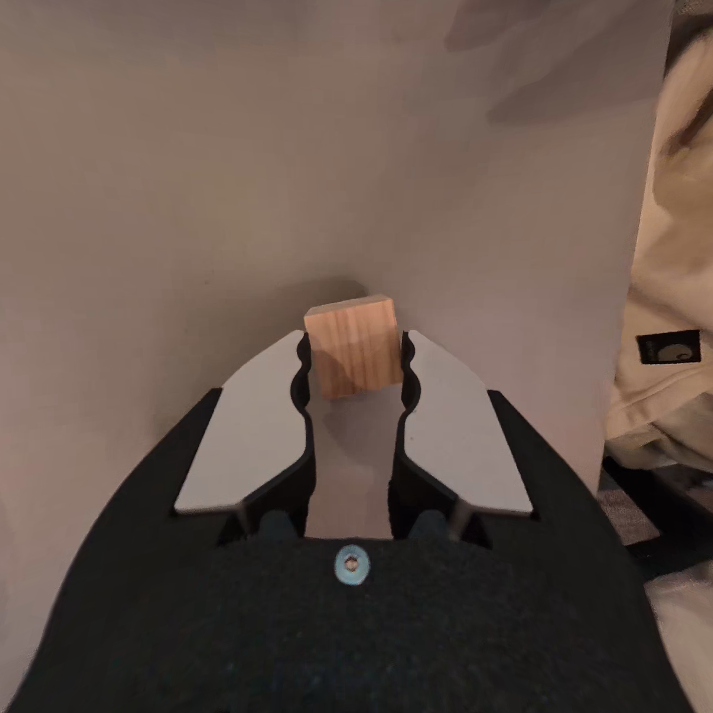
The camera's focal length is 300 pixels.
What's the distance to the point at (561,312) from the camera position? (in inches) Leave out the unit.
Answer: 7.1
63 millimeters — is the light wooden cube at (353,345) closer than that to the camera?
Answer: No
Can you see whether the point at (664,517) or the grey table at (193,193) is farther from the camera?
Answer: point at (664,517)
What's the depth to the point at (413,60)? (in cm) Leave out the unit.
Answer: 15.1
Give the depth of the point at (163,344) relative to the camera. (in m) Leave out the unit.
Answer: 0.185
